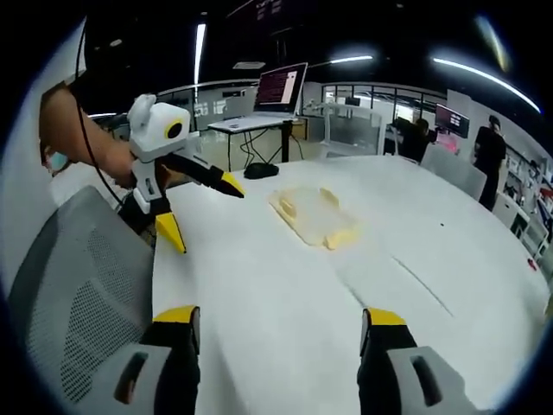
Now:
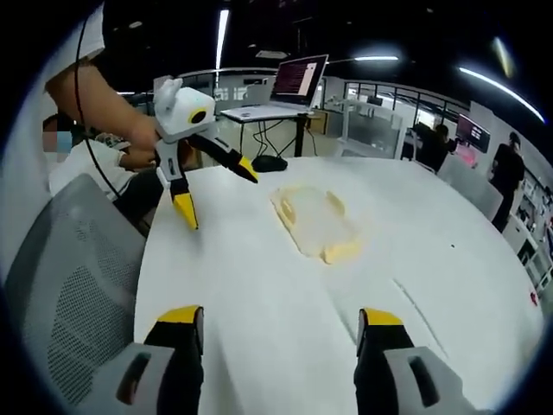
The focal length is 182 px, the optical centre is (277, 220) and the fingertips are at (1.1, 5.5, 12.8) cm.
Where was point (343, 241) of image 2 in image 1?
[342, 230]
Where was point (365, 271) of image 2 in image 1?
[366, 253]
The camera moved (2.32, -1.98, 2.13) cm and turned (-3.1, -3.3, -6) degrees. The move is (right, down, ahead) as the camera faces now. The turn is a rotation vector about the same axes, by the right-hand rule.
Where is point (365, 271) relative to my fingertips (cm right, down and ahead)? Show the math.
In image 1: (366, 253)
Lens distortion: too large to triangulate
Estimated depth ≈ 22.8 cm
Right of the camera ≈ 12.4 cm
Down from the camera ≈ 7.3 cm
Offset = (right, down, depth) − fingertips = (12.4, 7.3, 22.8) − (1.1, 5.5, 12.8) = (11.3, 1.8, 10.0) cm
Between the fingers? no
